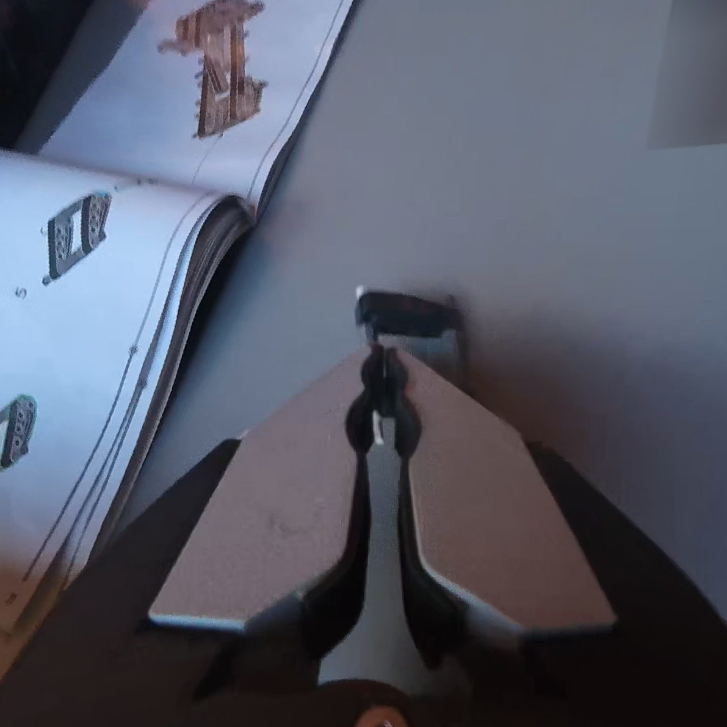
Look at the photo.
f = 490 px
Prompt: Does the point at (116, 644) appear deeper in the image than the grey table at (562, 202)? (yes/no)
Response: no

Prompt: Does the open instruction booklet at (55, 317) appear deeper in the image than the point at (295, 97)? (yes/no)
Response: no

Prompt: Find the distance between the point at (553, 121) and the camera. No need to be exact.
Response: Depth: 22 centimetres.

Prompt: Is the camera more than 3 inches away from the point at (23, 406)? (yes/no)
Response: yes

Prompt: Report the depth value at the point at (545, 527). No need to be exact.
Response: The point at (545, 527) sits about 7 centimetres away.

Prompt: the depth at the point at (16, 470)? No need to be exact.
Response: Roughly 18 centimetres.

